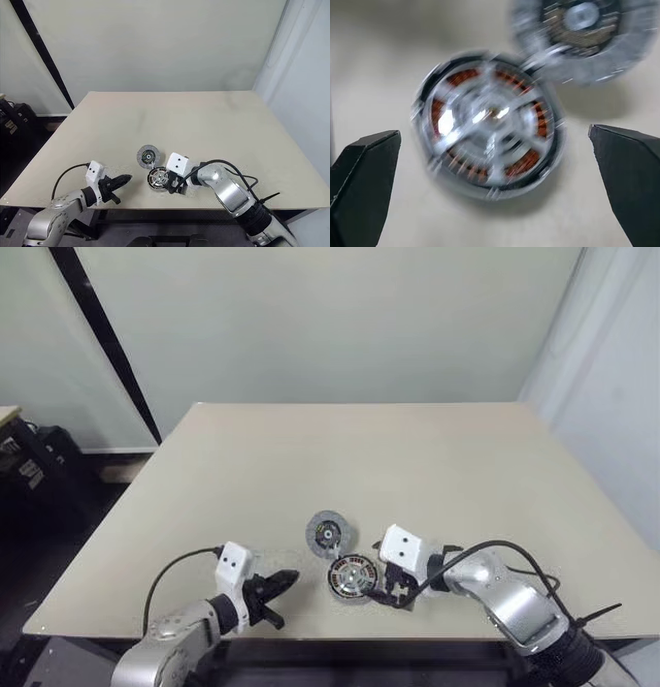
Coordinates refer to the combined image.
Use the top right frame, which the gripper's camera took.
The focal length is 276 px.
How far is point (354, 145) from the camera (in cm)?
7.9
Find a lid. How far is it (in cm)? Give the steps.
Position in the image: (585, 13)
Endpoints: (513, 2), (659, 21)
Span in pixels = √((659 − 513)² + (21 − 2)²) = 147 px
Actual span ≈ 8.6 cm
Distance from the camera = focal length × actual span ÷ span in pixels = 276 × 8.6 ÷ 147 = 16.1 cm
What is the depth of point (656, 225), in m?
0.07
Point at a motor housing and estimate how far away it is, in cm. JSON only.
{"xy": [445, 148], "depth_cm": 16.3}
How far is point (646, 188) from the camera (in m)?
0.07
